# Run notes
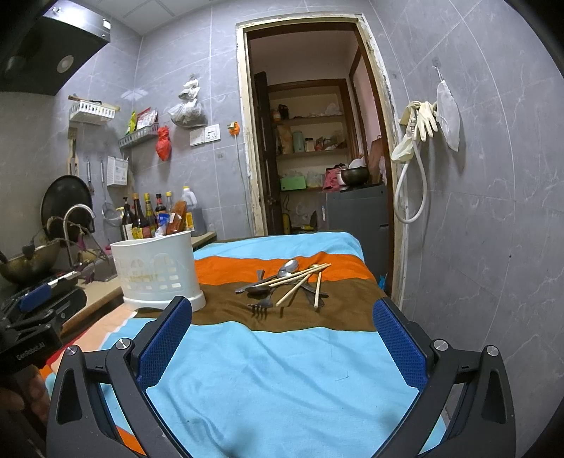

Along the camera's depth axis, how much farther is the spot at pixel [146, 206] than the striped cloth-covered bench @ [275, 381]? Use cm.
83.2 cm.
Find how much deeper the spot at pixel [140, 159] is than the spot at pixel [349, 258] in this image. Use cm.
54.6 cm.
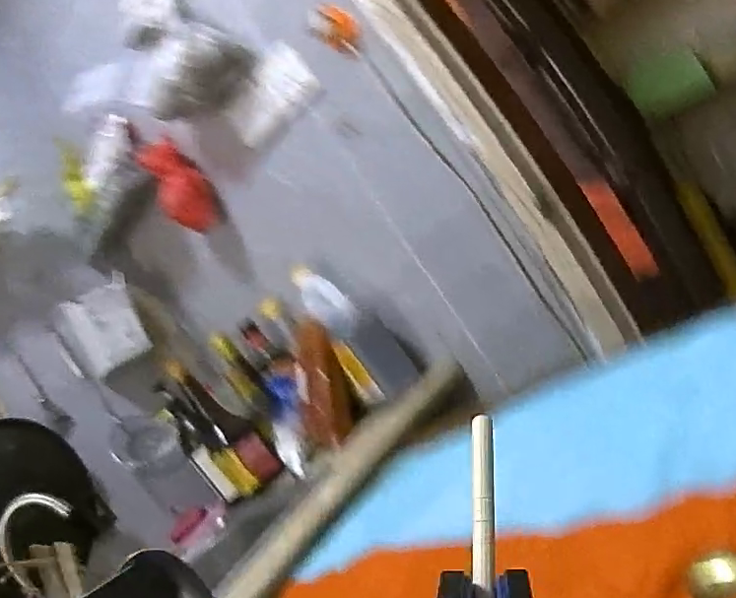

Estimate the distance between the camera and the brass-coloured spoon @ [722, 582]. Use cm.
19.3 cm.
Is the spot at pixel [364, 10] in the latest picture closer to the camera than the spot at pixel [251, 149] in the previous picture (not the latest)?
Yes.
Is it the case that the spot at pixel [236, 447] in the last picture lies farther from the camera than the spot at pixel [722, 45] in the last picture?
No.
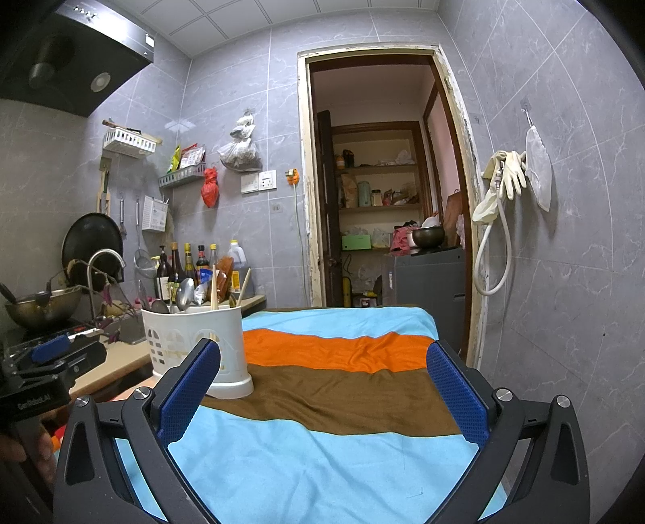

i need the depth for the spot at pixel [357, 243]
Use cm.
216.0 cm.
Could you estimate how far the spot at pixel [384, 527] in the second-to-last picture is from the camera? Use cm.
46.1 cm.
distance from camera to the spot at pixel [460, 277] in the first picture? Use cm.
60.5 cm.
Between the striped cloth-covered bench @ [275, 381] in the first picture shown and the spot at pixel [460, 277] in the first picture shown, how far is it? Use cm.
82.1 cm.
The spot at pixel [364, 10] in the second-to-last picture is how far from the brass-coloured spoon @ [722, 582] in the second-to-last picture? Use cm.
80.7 cm.
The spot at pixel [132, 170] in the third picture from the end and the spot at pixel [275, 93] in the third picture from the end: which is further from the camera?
The spot at pixel [275, 93] in the third picture from the end.
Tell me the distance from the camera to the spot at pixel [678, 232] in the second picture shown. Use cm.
143.2 cm.
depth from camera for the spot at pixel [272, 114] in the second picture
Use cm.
92.3 cm.
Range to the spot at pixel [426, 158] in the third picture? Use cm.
195.8 cm.
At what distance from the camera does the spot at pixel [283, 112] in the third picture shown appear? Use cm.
98.7 cm.
